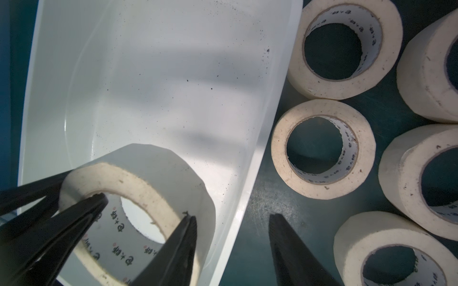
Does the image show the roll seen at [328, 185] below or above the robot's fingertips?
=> Above
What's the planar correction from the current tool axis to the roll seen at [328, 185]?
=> Right by 12.2 cm, then down by 4.7 cm
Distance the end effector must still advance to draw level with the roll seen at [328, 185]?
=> Approximately 9.0 cm
